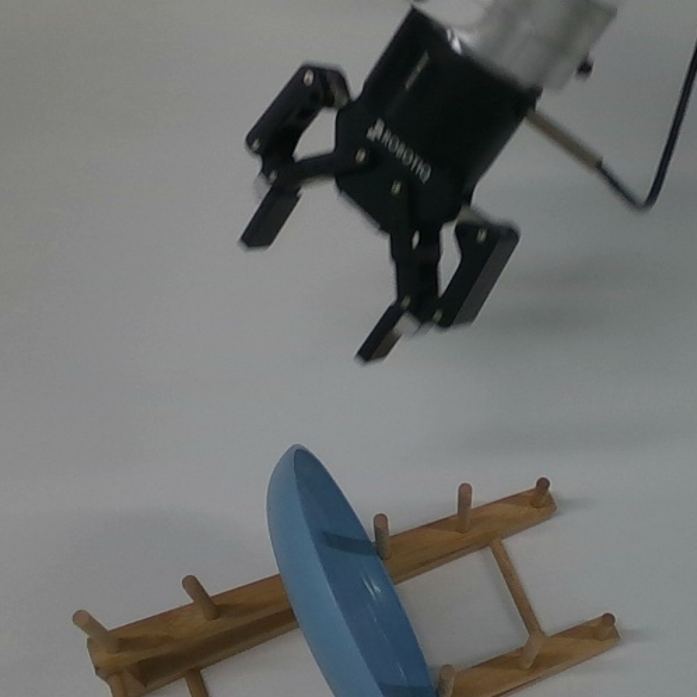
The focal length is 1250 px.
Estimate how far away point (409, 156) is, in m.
0.607
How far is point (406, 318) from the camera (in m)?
0.625
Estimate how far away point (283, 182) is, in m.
0.642
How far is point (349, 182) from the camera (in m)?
0.625
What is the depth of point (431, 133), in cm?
57.6
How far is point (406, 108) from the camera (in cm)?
57.4
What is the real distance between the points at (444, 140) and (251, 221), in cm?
13.2
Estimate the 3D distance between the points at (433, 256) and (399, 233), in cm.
2.7
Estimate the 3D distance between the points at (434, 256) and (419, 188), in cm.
4.0
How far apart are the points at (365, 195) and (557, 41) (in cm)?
12.8
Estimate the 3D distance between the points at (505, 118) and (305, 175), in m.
0.112
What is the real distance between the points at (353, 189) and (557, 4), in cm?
14.4
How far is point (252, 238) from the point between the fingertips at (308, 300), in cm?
4.4
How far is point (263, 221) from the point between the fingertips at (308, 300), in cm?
4.8
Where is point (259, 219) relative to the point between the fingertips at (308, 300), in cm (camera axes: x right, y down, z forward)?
-2.5, -4.2, -0.6
